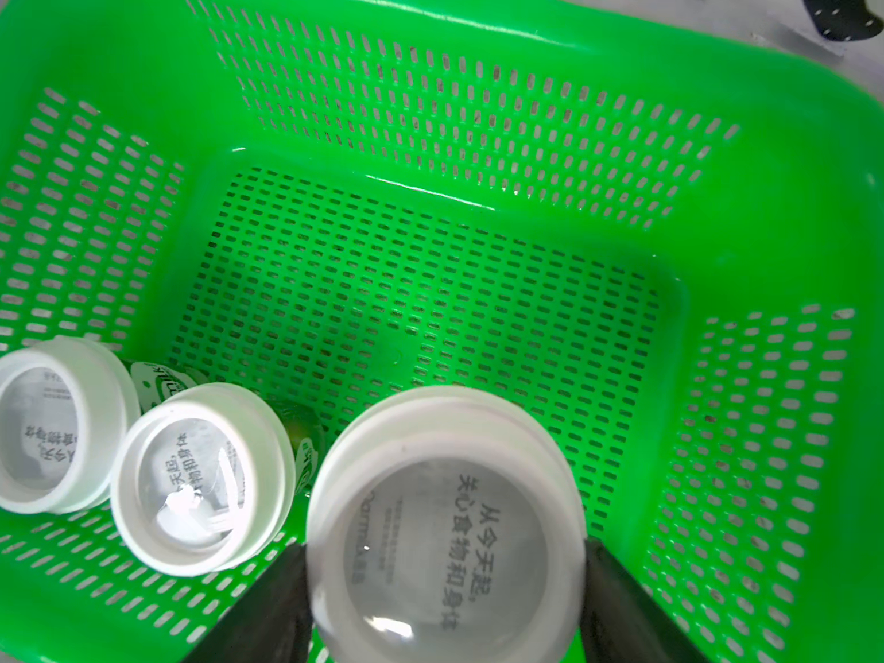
For the fingertips to be even with the white lid near (x=50, y=410), the arm must advance 7 centimetres.
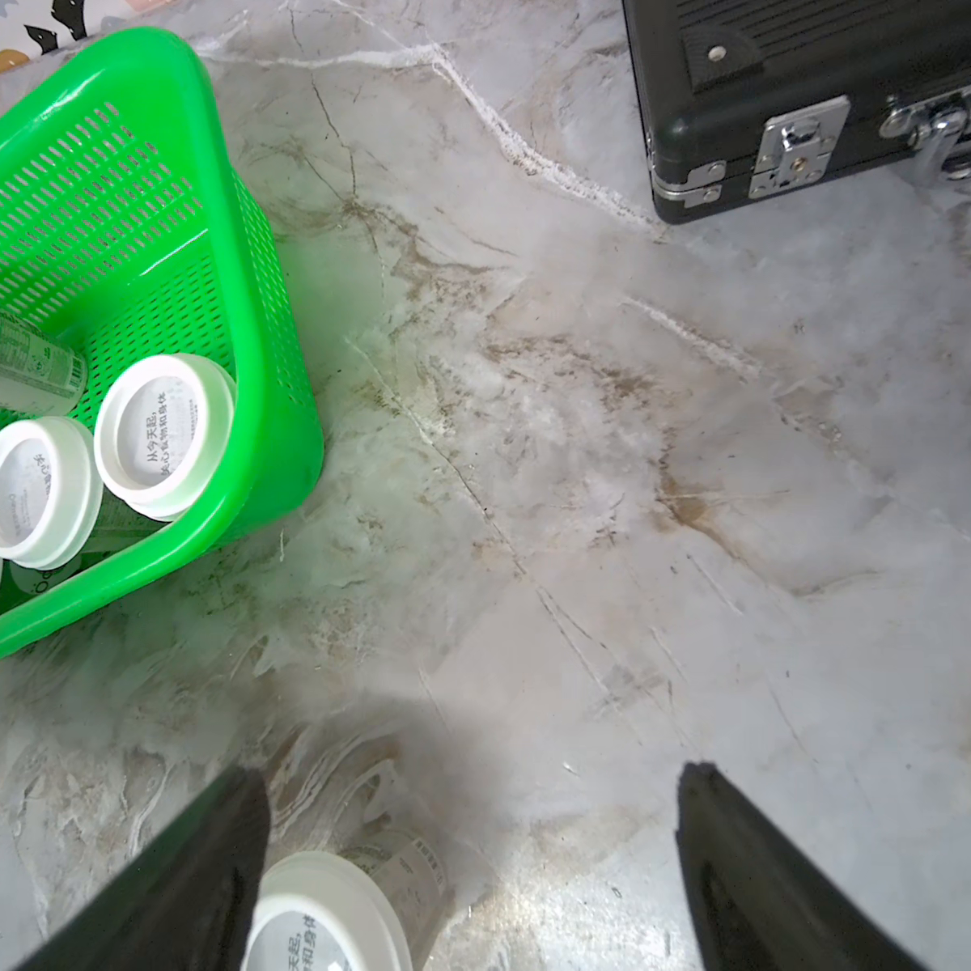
For the fingertips to be even with the black case near (x=868, y=78), the arm must advance 16 centimetres.
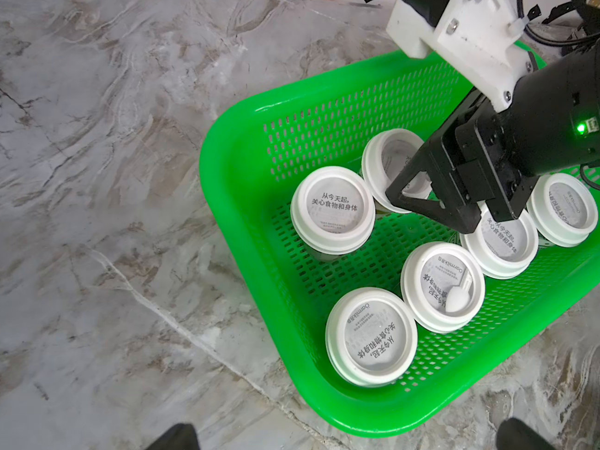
For the fingertips to be even with the green basket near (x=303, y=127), the arm must advance 25 centimetres.
